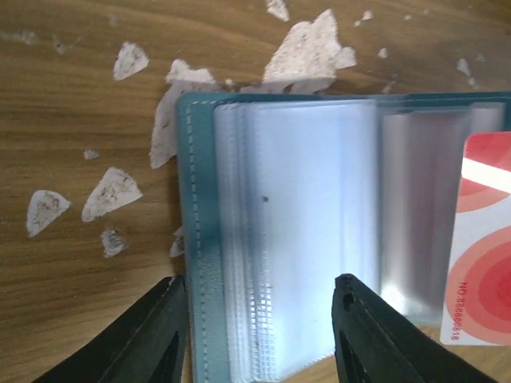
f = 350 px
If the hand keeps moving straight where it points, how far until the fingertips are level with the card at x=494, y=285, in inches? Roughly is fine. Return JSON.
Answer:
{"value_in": 1}
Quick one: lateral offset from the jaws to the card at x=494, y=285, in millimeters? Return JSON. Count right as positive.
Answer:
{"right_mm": 86}
